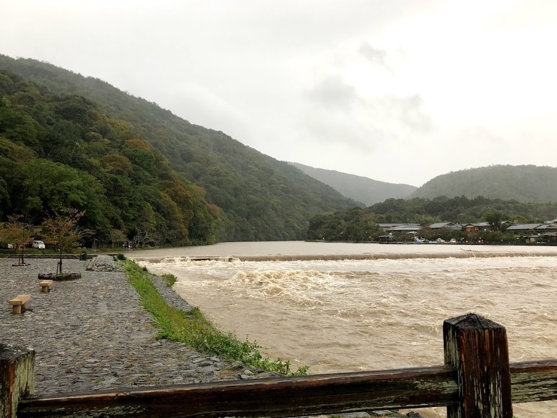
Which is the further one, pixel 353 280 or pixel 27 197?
pixel 27 197

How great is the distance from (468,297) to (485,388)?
55.3ft

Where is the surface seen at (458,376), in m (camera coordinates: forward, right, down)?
(1.56, 0.77, 0.71)

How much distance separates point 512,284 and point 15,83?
82844 mm

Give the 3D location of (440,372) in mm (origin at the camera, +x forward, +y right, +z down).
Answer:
(1579, 702, 708)

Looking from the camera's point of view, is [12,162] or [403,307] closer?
[403,307]

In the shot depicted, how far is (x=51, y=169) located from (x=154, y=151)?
29764mm

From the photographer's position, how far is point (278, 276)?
22107 mm

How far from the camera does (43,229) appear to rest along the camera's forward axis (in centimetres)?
3544

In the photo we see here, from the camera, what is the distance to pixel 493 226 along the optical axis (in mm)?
72303

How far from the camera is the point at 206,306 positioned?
14.2 meters

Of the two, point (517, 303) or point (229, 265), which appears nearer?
point (517, 303)

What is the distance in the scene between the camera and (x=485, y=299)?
15661mm

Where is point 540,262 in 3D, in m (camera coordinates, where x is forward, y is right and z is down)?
(33.31, 23.87, 4.85)

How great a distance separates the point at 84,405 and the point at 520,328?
41.0 feet

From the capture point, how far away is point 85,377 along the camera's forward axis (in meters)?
4.76

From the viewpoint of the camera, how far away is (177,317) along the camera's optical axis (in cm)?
1012

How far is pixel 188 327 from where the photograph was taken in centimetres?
892

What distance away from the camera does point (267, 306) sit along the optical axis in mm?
13945

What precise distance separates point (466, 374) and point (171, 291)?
16.0 meters

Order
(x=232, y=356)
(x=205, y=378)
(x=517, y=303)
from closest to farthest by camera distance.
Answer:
(x=205, y=378) < (x=232, y=356) < (x=517, y=303)

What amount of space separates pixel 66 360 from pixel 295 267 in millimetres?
23810

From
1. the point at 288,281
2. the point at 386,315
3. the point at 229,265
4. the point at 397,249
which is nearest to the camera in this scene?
the point at 386,315
